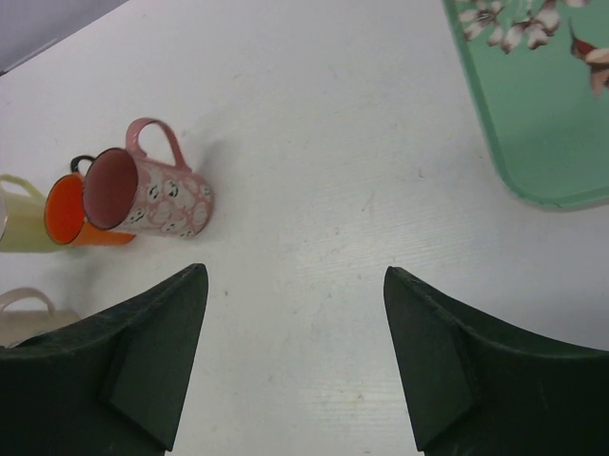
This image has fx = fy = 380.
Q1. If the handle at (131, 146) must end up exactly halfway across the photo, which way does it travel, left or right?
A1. Right.

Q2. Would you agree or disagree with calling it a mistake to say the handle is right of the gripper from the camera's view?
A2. Agree.

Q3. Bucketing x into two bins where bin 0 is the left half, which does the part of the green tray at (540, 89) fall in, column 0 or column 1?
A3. Column 1.

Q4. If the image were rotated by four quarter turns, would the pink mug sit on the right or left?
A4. Left.

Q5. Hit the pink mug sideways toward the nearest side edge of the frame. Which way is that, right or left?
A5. Left.

